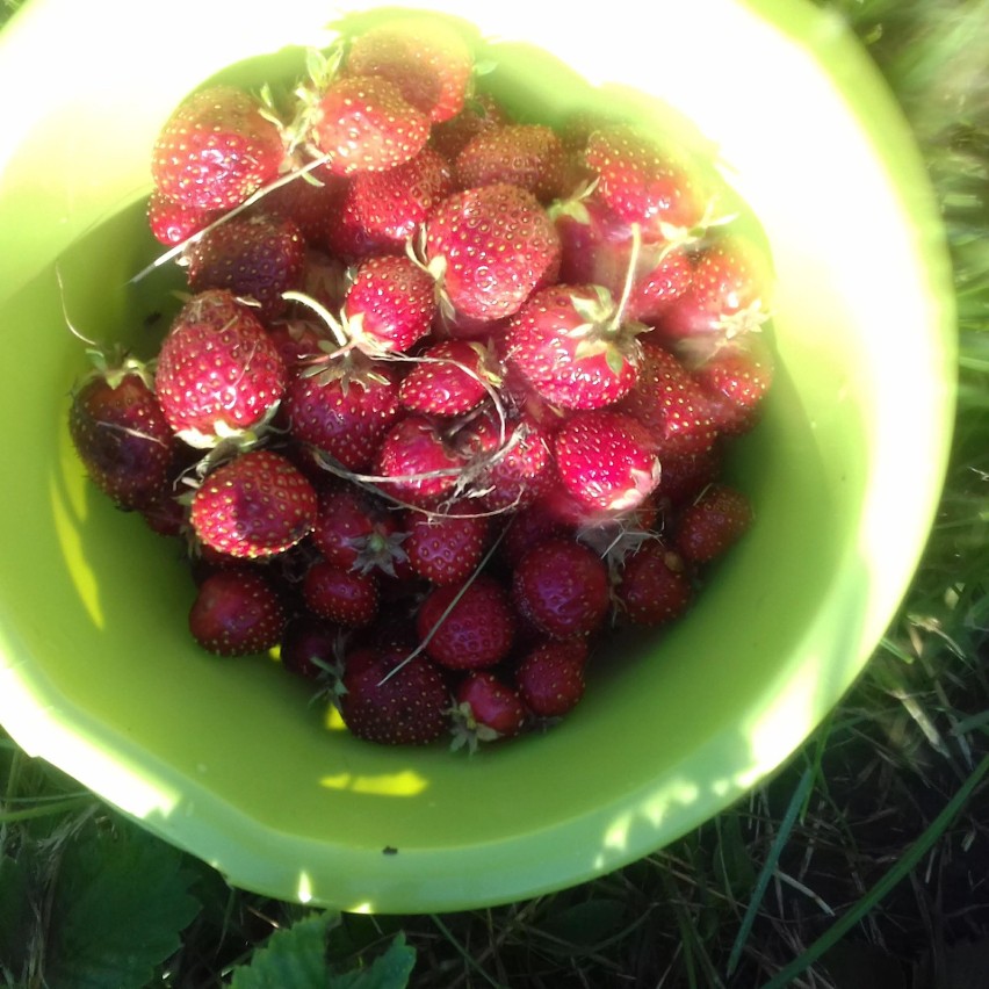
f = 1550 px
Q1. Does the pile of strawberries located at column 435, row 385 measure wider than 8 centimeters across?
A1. yes

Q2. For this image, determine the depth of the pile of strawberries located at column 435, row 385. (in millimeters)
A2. Roughly 297 millimeters from the viewpoint.

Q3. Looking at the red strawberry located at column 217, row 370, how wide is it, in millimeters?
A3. 24 millimeters

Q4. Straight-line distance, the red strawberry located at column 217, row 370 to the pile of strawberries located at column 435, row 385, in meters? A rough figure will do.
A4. Around 0.04 meters.

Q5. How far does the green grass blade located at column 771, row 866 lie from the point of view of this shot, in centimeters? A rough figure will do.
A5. The depth is 32 centimeters.

